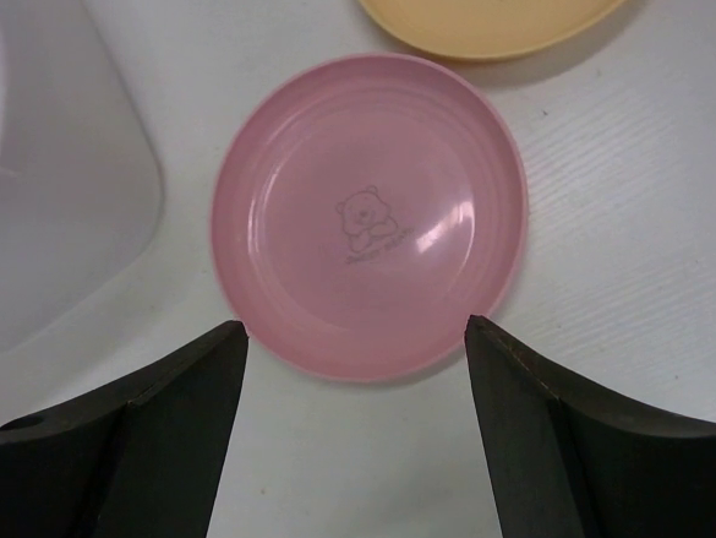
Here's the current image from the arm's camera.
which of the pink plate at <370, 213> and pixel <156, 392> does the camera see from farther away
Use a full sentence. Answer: Of the two, the pink plate at <370, 213> and pixel <156, 392>, the farther is the pink plate at <370, 213>.
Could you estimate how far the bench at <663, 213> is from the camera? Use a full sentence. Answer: Along the camera's viewing axis, the bench at <663, 213> is 260 mm out.
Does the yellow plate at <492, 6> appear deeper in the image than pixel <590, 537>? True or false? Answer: True.
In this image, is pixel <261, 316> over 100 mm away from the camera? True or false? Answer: True.
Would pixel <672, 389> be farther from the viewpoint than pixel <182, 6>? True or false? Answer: False.
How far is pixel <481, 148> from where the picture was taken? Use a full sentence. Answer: The camera depth at pixel <481, 148> is 293 mm.
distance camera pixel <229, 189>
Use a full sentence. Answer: The distance between the camera and pixel <229, 189> comes out to 324 mm.
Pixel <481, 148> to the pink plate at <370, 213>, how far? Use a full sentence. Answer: Measured point to point, pixel <481, 148> and the pink plate at <370, 213> are 80 mm apart.
